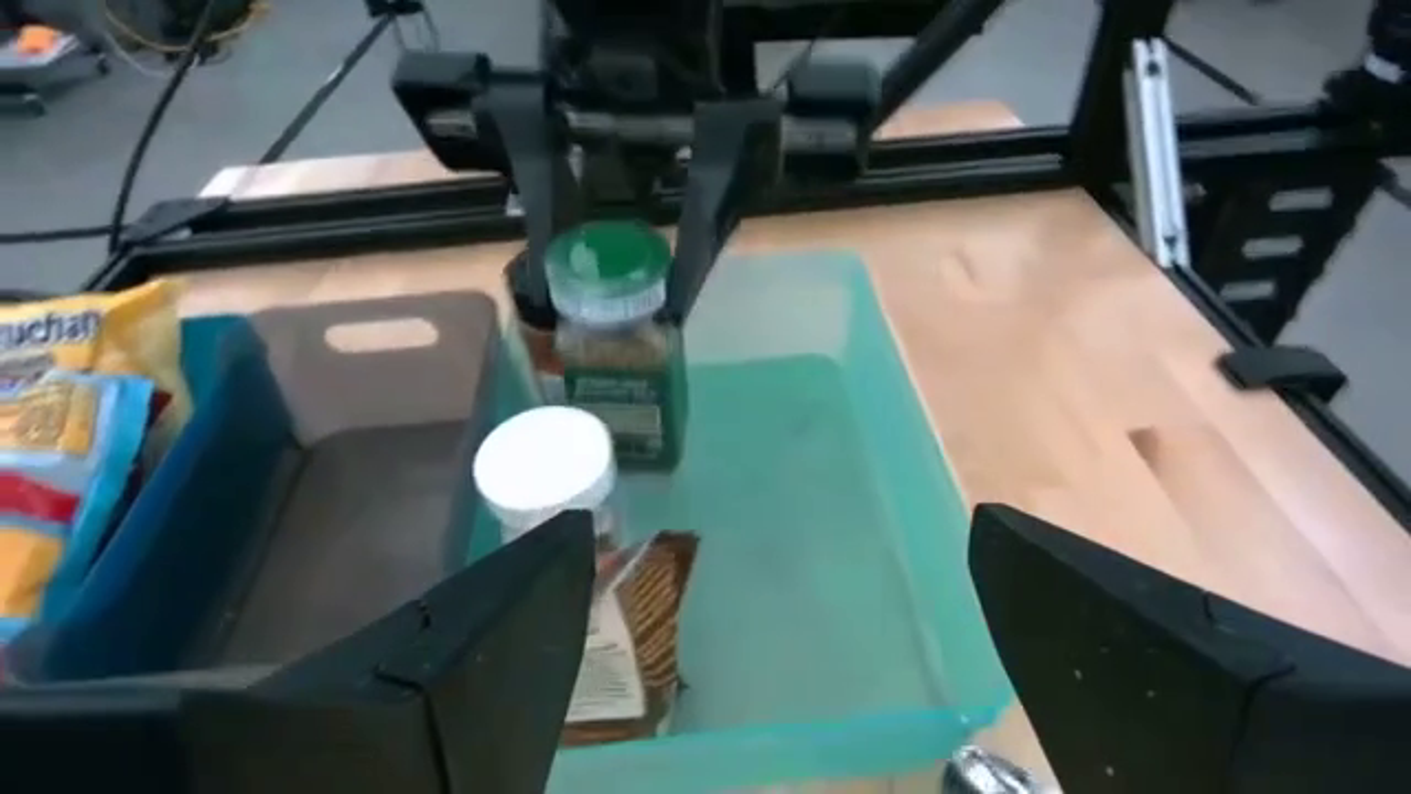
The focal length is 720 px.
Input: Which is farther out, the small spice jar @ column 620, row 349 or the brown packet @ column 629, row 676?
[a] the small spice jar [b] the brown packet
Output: a
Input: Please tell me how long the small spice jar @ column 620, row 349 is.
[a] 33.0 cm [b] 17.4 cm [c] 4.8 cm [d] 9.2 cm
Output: d
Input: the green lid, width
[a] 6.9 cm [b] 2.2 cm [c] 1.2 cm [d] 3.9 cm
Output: d
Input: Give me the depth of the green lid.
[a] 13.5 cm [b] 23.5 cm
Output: b
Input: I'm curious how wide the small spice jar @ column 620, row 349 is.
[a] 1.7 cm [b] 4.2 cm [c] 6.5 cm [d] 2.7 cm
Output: b
